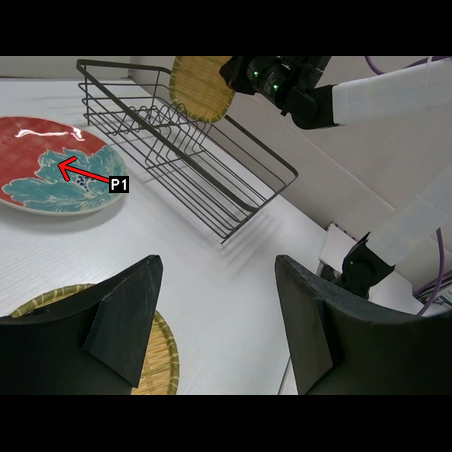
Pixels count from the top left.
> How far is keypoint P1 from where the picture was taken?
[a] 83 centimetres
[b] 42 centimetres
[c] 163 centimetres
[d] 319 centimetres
b
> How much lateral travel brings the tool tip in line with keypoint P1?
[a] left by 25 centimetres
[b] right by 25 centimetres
a
